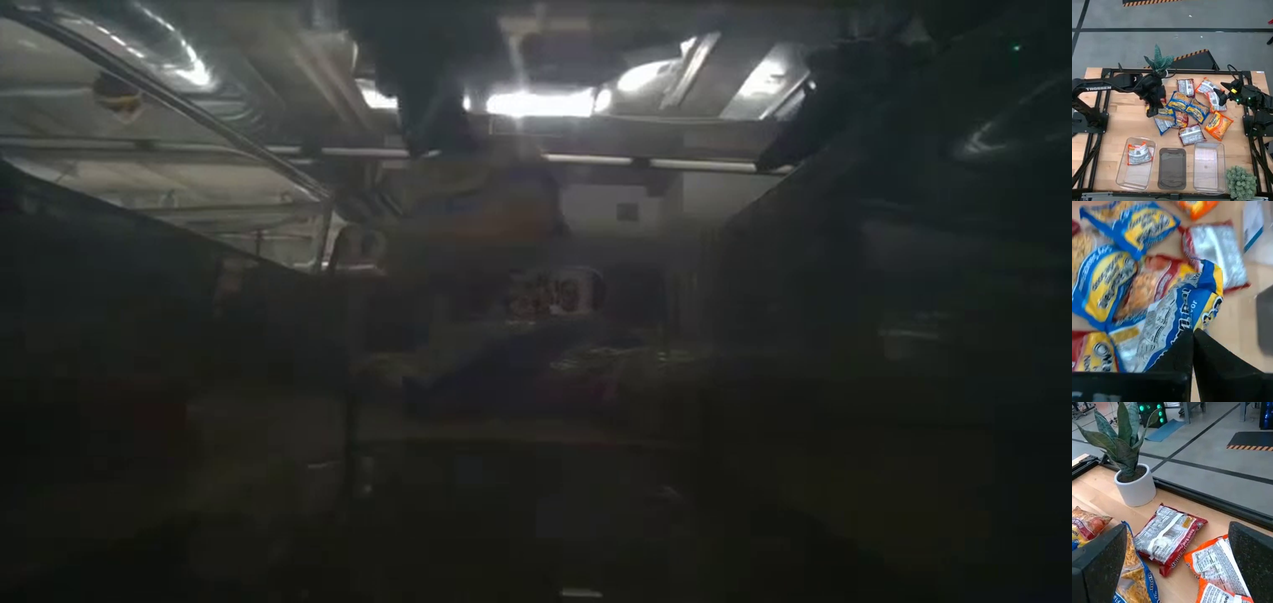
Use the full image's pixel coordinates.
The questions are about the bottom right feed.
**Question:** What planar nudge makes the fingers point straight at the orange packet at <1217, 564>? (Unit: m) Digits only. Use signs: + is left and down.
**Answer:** (-0.072, 0.120)

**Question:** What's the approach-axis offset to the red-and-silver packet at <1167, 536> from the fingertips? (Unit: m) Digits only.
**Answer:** 0.198

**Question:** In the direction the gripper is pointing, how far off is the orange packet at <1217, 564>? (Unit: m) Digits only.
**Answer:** 0.116

